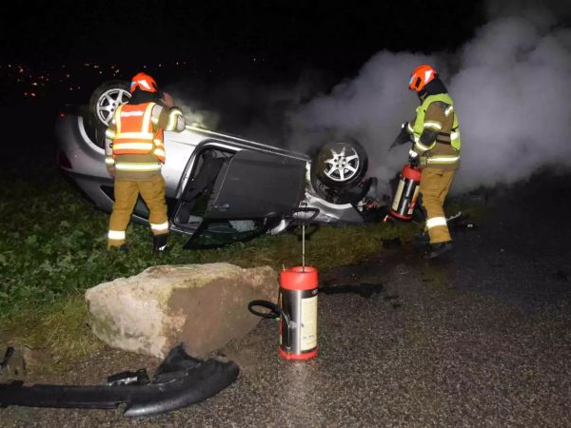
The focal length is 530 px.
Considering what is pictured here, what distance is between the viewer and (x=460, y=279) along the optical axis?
4.93 metres

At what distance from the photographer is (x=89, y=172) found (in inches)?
221

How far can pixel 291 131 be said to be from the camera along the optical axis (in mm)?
7814

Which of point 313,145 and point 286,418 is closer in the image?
point 286,418

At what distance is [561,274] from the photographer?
16.4ft

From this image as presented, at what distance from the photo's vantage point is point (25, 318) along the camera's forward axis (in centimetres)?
405

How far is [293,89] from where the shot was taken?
9.76m

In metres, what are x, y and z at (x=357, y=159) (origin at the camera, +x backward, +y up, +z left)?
(-6.63, 0.68, -0.90)

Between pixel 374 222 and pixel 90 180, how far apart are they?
3354 millimetres

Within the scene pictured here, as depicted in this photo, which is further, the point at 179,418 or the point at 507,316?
the point at 507,316

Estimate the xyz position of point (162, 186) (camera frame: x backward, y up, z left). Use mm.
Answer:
(-5402, 273, 1235)

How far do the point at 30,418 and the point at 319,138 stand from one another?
17.6ft

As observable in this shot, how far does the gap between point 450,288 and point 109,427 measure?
10.0 feet

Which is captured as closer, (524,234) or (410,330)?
(410,330)

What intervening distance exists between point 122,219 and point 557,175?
29.9 feet

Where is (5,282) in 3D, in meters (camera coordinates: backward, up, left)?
(-4.57, -0.58, 2.35)

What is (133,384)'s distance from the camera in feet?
10.3

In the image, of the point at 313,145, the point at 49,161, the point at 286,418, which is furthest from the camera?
the point at 49,161

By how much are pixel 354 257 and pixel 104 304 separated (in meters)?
2.79

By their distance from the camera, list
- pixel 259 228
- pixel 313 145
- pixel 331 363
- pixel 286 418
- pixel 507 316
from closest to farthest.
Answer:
pixel 286 418, pixel 331 363, pixel 507 316, pixel 259 228, pixel 313 145

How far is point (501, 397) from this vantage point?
2997 millimetres

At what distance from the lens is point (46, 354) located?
3580mm

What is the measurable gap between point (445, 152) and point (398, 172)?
1.66 metres
